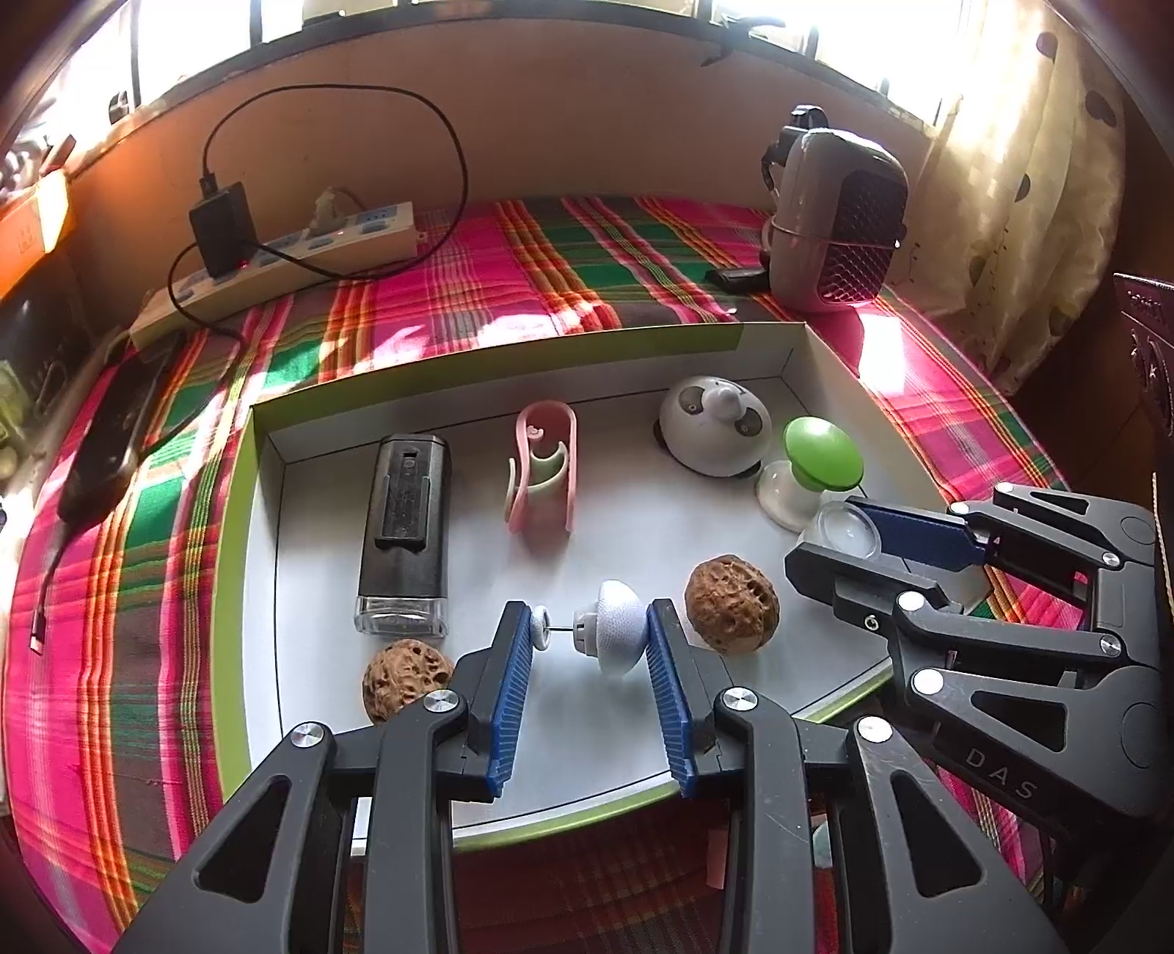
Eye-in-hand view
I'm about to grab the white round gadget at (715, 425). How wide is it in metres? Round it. 0.04 meters.
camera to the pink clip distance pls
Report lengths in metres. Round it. 0.15 meters.
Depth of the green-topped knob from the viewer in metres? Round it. 0.14 meters.
